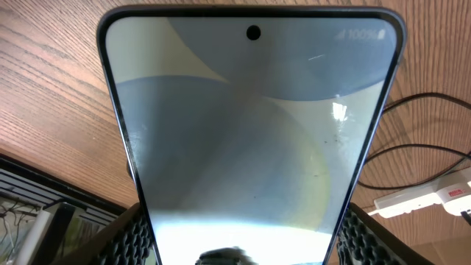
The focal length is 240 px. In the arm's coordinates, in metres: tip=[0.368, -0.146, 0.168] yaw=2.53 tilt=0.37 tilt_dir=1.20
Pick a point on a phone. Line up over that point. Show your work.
Phone: at (249, 87)
Spot straight below the gripper: (233, 217)
Error right in the image ≈ 0.004 m
Error up in the image ≈ 0.055 m
Image right, in the arm's axes = (cos(yaw), sin(yaw)) = (cos(2.53), sin(2.53)) = (-0.819, 0.574)
Image up, in the arm's axes = (-sin(yaw), cos(yaw)) = (-0.574, -0.819)
Move = error right × image right + error up × image up = 0.004 × (-0.819, 0.574) + 0.055 × (-0.574, -0.819) = (-0.035, -0.043) m
Goal = tip + move = (0.368, -0.146) + (-0.035, -0.043) = (0.333, -0.189) m
Distance to move = √((-0.035)² + (-0.043)²) = 0.055 m
Lined up before moving (within 0.02 m)? 0.055 ≥ 0.02, so no
